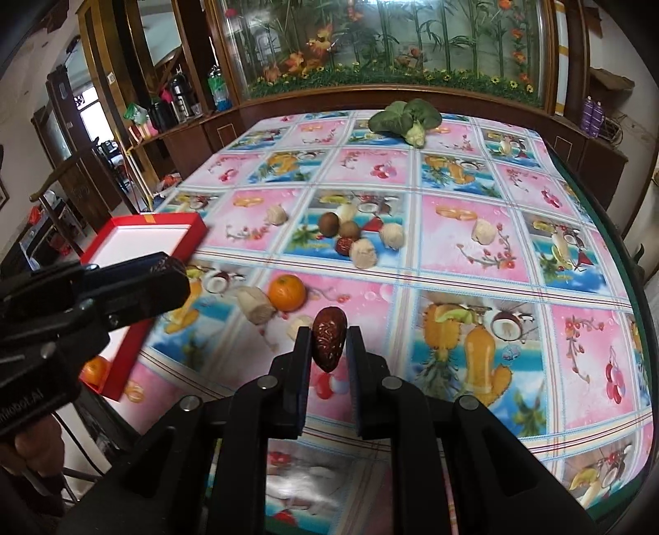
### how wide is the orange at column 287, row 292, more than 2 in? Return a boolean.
False

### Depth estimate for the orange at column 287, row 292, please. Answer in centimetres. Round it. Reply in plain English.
The orange at column 287, row 292 has a depth from the camera of 21 cm.

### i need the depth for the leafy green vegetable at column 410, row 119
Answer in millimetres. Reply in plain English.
Along the camera's viewing axis, the leafy green vegetable at column 410, row 119 is 384 mm out.

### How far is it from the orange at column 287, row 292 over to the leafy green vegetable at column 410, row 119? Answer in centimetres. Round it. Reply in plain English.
From the orange at column 287, row 292 to the leafy green vegetable at column 410, row 119 it is 39 cm.

